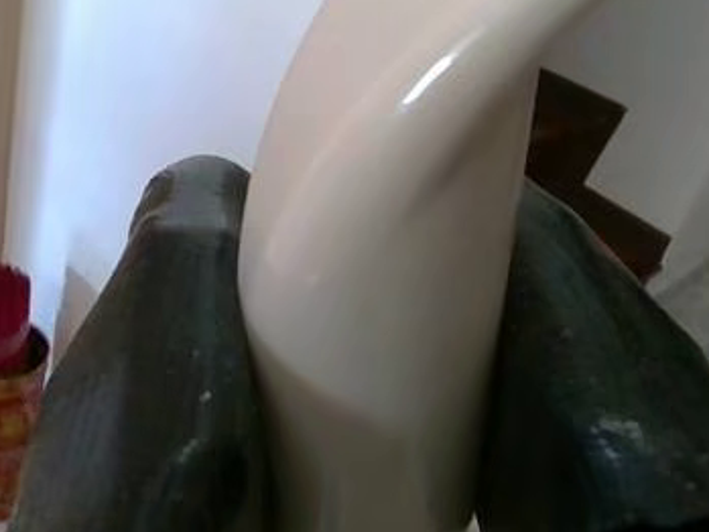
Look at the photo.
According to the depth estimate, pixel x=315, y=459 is sixty-five millimetres from the camera.
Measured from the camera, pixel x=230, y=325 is sixty-one millimetres away.
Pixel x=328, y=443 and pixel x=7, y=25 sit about eight hundred seventy-seven millimetres from each other.
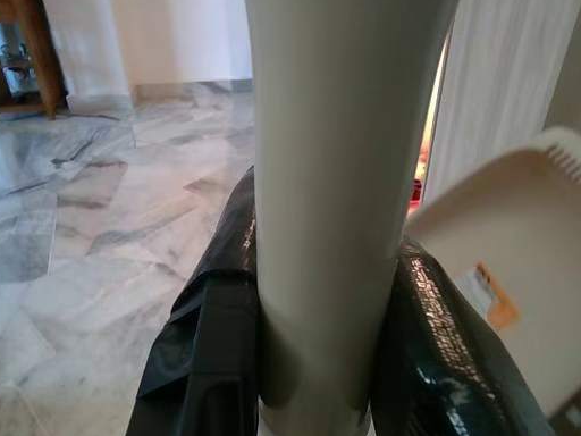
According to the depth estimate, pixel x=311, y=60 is sixty-five millimetres from the camera.
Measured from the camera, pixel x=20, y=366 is one thousand twenty-one millimetres away.
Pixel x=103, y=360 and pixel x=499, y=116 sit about nine hundred sixty-three millimetres from each other.
